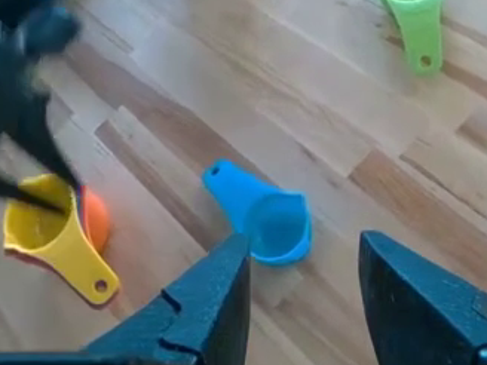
<question>After rotating the image a quarter turn to the right, would the yellow cup located at <49, 241> sit below or above the blue measuring cup located at <266, 211>?</question>
<answer>above</answer>
<question>Would denying that the blue measuring cup located at <266, 211> is to the right of the yellow cup located at <49, 241> be a mistake?</question>
<answer>yes</answer>
